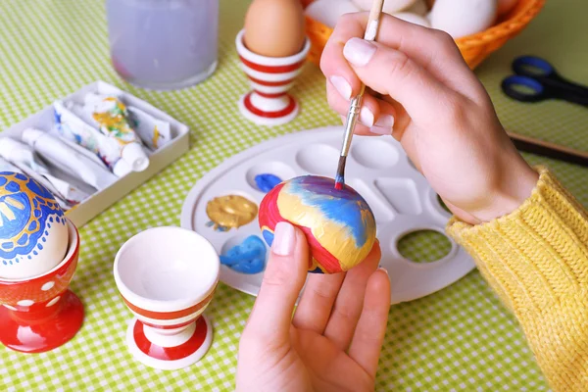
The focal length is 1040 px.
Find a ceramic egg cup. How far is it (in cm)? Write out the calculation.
Location: (168, 295)
Endpoints: (165, 227), (170, 369)
Apparent span = sqrt((170 - 165)**2 + (369 - 227)**2) = 142 px
Actual span ~ 7.1 cm
Depth = focal length * actual span / apparent span = 1040 * 7.1 / 142 = 52.0 cm
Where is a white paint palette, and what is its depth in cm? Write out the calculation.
Location: (364, 175)
Endpoints: (205, 175), (471, 260)
Apparent span = sqrt((471 - 205)**2 + (260 - 175)**2) = 279 px
Actual span ~ 16.4 cm
Depth = focal length * actual span / apparent span = 1040 * 16.4 / 279 = 61.1 cm
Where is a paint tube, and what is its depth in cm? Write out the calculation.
Location: (68, 159)
Endpoints: (23, 132), (111, 184)
Apparent span = sqrt((111 - 23)**2 + (184 - 132)**2) = 102 px
Actual span ~ 5.8 cm
Depth = focal length * actual span / apparent span = 1040 * 5.8 / 102 = 59.1 cm
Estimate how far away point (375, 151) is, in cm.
64.2
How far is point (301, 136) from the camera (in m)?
0.643
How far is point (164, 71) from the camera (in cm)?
66.7
